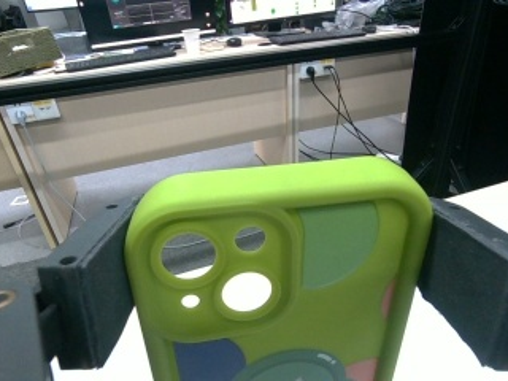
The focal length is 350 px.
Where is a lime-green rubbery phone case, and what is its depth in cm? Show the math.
Location: (307, 324)
Edges: (127, 269), (418, 269)
Apparent span = 418 - 127 = 291 px
True span ~ 7.4 cm
Distance = focal length * true span / apparent span = 350 * 7.4 / 291 = 8.9 cm
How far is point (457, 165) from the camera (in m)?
1.377
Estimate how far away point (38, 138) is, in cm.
137.0
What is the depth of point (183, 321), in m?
0.089
